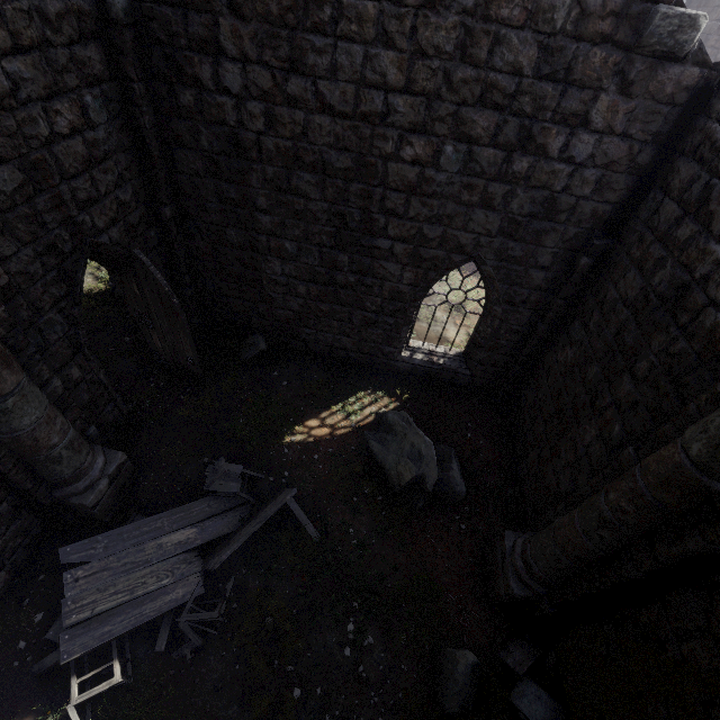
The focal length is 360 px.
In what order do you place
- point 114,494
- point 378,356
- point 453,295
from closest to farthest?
point 114,494, point 378,356, point 453,295

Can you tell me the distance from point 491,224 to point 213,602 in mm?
8214

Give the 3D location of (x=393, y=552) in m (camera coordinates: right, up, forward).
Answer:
(0.63, -3.66, 6.83)

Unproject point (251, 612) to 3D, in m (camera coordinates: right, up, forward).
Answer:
(-1.77, -4.11, 5.86)

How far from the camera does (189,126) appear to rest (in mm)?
6359

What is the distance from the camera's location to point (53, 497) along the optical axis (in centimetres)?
587

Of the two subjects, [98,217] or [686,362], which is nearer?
[686,362]

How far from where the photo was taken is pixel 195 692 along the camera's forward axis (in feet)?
17.4

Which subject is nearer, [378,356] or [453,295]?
[378,356]

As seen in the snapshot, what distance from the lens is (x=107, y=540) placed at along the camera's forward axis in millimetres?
5633

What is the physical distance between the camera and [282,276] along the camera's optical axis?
8.30 meters

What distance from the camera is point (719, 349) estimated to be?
412 cm

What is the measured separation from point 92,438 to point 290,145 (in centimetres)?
627

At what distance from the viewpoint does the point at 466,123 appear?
5.71 m

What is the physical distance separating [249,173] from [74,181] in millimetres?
2719

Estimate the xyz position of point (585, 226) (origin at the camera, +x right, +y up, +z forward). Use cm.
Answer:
(411, 243, 657)

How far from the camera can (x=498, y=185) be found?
20.6 ft

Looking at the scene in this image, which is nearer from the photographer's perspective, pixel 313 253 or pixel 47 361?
pixel 47 361

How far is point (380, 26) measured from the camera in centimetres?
507

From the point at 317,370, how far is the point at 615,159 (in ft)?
24.3

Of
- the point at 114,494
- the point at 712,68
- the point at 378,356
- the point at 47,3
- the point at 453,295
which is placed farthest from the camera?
the point at 453,295

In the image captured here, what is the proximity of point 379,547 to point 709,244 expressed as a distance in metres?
6.83

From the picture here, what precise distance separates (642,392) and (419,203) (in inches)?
185
